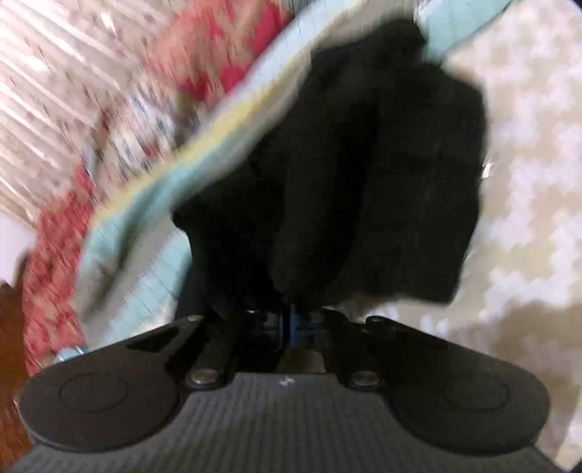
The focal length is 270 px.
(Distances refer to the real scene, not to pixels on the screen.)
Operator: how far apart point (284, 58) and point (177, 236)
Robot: ~9.5 in.
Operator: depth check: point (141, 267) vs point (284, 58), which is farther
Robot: Point (141, 267).
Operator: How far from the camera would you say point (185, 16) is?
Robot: ~12.6 in.
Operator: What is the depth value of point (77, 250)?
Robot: ~27.3 in.
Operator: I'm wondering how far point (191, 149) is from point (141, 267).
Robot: ~7.3 in.
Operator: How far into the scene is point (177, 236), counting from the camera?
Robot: ~11.6 in.
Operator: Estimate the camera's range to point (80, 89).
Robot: ~31.2 in.
